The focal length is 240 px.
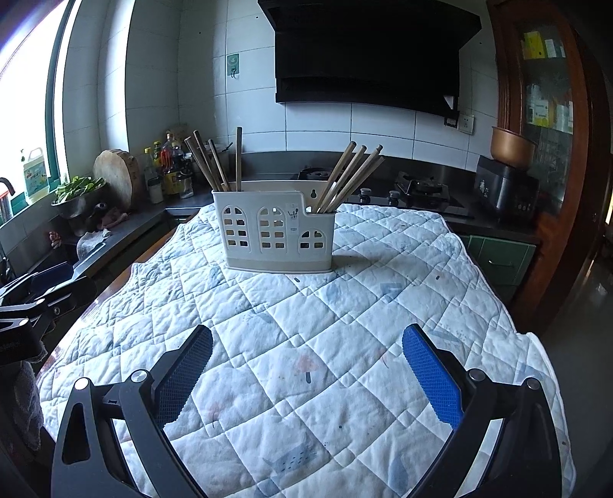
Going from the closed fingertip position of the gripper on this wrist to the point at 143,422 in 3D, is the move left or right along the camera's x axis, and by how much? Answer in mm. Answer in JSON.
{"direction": "left", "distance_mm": 45}

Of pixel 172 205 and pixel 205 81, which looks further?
pixel 205 81

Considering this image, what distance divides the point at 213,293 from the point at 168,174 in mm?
788

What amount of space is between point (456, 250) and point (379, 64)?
2.963 feet

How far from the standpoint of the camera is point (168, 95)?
89.8 centimetres

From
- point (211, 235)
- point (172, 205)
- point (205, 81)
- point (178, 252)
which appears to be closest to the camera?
point (178, 252)

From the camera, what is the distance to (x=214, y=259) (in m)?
0.438

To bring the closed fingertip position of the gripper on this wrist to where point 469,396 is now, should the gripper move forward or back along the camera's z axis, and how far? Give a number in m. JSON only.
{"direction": "back", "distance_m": 0.079}

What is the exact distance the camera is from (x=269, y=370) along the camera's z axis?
0.794 ft

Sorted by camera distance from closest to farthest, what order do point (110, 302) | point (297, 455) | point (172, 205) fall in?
1. point (297, 455)
2. point (110, 302)
3. point (172, 205)

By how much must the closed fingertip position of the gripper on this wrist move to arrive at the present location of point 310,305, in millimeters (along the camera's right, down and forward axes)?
(7, 26, 204)

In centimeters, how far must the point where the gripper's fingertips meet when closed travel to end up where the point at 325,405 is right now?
13.5

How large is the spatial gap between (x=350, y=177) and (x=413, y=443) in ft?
1.043

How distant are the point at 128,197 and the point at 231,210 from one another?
0.728m

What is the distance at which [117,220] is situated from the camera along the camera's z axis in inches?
27.25

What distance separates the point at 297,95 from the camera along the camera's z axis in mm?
905

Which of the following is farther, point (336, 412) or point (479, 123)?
point (479, 123)

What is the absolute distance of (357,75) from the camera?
795 millimetres

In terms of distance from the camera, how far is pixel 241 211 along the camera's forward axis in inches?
13.61

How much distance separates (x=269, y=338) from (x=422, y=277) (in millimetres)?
282

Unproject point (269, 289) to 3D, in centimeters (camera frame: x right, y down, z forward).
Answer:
(-5.5, 4.4, 36.3)

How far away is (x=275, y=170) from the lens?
3.806 ft

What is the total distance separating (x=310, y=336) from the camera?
0.286 m

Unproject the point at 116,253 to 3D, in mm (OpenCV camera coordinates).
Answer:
(-593, -23, 568)

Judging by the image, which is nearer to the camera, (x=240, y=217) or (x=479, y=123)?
(x=240, y=217)

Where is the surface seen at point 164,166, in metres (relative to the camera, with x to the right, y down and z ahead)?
(-0.621, -0.421, 0.850)

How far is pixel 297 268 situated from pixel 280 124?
97.1cm
